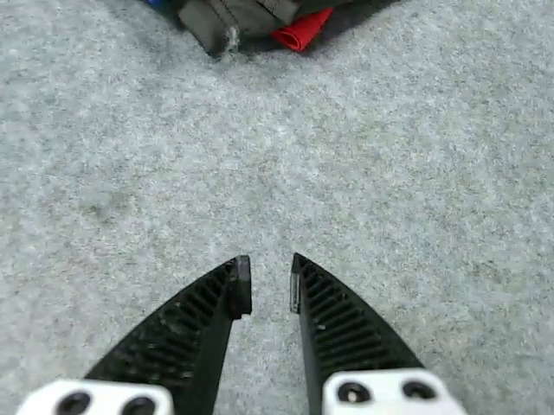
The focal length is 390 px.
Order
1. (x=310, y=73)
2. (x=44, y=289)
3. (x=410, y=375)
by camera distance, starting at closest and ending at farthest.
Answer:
1. (x=410, y=375)
2. (x=44, y=289)
3. (x=310, y=73)

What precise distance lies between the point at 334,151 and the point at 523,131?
0.372 feet

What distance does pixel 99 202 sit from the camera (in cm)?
20.3

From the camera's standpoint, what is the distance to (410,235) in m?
0.21

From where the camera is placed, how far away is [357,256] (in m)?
0.20

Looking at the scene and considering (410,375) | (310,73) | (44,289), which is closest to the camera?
(410,375)

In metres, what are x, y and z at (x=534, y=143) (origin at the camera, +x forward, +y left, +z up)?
(0.228, -0.155, 0.034)

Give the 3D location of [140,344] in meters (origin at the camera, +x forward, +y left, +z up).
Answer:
(0.092, 0.029, -0.033)

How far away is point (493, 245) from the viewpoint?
0.684 feet

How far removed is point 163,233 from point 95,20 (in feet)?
0.47

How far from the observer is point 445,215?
0.21 meters

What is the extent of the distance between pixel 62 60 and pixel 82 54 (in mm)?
12

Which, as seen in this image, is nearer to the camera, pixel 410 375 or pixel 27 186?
pixel 410 375

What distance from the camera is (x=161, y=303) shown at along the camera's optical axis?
0.620 ft

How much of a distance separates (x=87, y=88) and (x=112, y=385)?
0.19 m

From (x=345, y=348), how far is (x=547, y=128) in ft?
0.72

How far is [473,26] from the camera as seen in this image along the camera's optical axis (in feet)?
0.83

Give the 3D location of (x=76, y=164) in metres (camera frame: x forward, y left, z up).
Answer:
(0.209, 0.101, 0.020)

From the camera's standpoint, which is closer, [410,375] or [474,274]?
[410,375]

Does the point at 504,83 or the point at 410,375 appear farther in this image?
the point at 504,83

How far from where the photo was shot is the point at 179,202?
8.08 inches

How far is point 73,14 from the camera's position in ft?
0.79

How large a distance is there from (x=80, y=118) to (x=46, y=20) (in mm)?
73
